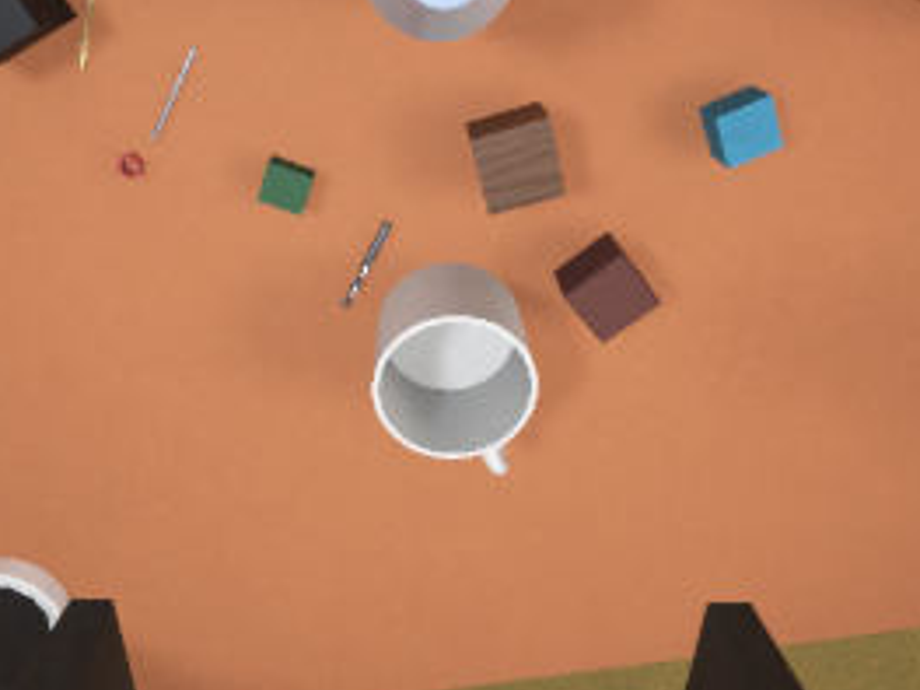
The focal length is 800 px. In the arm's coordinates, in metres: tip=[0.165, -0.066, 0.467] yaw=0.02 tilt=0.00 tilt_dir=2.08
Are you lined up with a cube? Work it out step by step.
Cube: at (515, 159)
Spot straight below the gripper: (411, 116)
Gap right in the picture ~ 0.054 m
Gap up in the picture ~ -0.013 m
Picture right, in the arm's axes = (cos(yaw), sin(yaw)) = (cos(0.02), sin(0.02)) = (1.000, 0.020)
Picture up, in the arm's axes = (-sin(yaw), cos(yaw)) = (-0.020, 1.000)
Move = gap right * picture right + gap up * picture up = 0.054 * (1.000, 0.020) + (-0.013) * (-0.020, 1.000) = (0.054, -0.012) m
New position = tip + move = (0.165, -0.066) + (0.054, -0.012) = (0.219, -0.078) m
Distance to move = sqrt(0.054**2 + (-0.012)**2) = 0.055 m
Lined up (within 0.02 m)? 0.055 >= 0.02, so no
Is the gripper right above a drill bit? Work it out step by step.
Drill bit: at (369, 260)
Spot straight below the gripper: (411, 116)
Gap right in the picture ~ -0.026 m
Gap up in the picture ~ -0.083 m
Picture right, in the arm's axes = (cos(yaw), sin(yaw)) = (cos(0.02), sin(0.02)) = (1.000, 0.020)
Picture up, in the arm's axes = (-sin(yaw), cos(yaw)) = (-0.020, 1.000)
Move = gap right * picture right + gap up * picture up = -0.026 * (1.000, 0.020) + (-0.083) * (-0.020, 1.000) = (-0.024, -0.084) m
New position = tip + move = (0.165, -0.066) + (-0.024, -0.084) = (0.141, -0.150) m
Distance to move = sqrt((-0.024)**2 + (-0.084)**2) = 0.087 m
Lined up (within 0.02 m)? 0.087 >= 0.02, so no
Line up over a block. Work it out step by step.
Block: at (285, 183)
Spot straight below the gripper: (411, 116)
Gap right in the picture ~ -0.071 m
Gap up in the picture ~ -0.034 m
Picture right, in the arm's axes = (cos(yaw), sin(yaw)) = (cos(0.02), sin(0.02)) = (1.000, 0.020)
Picture up, in the arm's axes = (-sin(yaw), cos(yaw)) = (-0.020, 1.000)
Move = gap right * picture right + gap up * picture up = -0.071 * (1.000, 0.020) + (-0.034) * (-0.020, 1.000) = (-0.070, -0.035) m
New position = tip + move = (0.165, -0.066) + (-0.070, -0.035) = (0.095, -0.101) m
Distance to move = sqrt((-0.070)**2 + (-0.035)**2) = 0.078 m
Lined up before moving (within 0.02 m)? 0.078 >= 0.02, so no
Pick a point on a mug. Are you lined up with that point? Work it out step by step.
Mug: at (453, 366)
Spot straight below the gripper: (411, 116)
Gap right in the picture ~ 0.028 m
Gap up in the picture ~ -0.156 m
Picture right, in the arm's axes = (cos(yaw), sin(yaw)) = (cos(0.02), sin(0.02)) = (1.000, 0.020)
Picture up, in the arm's axes = (-sin(yaw), cos(yaw)) = (-0.020, 1.000)
Move = gap right * picture right + gap up * picture up = 0.028 * (1.000, 0.020) + (-0.156) * (-0.020, 1.000) = (0.031, -0.155) m
New position = tip + move = (0.165, -0.066) + (0.031, -0.155) = (0.196, -0.221) m
Distance to move = sqrt(0.031**2 + (-0.155)**2) = 0.158 m
Lined up (within 0.02 m)? 0.158 >= 0.02, so no
